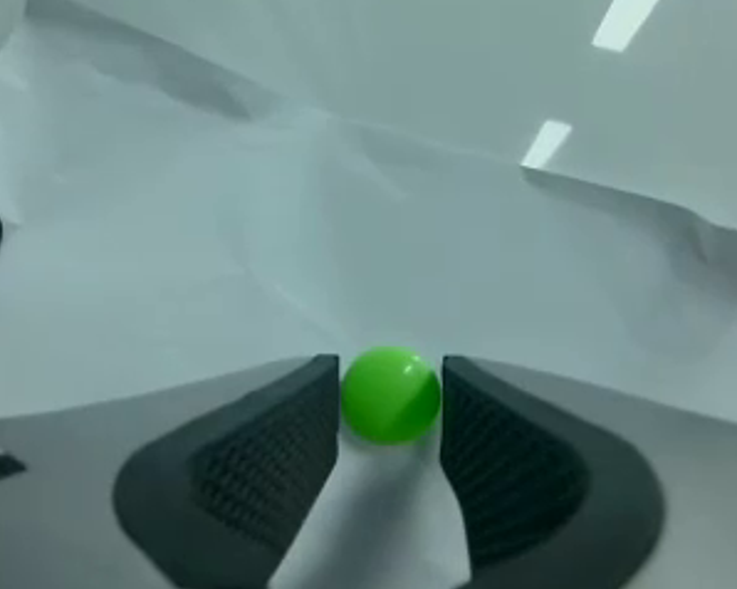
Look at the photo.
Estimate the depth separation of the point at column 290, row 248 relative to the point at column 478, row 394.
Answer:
About 4.3 cm
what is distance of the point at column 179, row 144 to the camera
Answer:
About 14.4 cm
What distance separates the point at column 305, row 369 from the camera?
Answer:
About 11.3 cm
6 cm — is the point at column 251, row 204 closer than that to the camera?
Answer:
No
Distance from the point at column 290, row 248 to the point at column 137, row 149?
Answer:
About 8.8 cm
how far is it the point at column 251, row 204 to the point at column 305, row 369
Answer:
About 6.9 cm
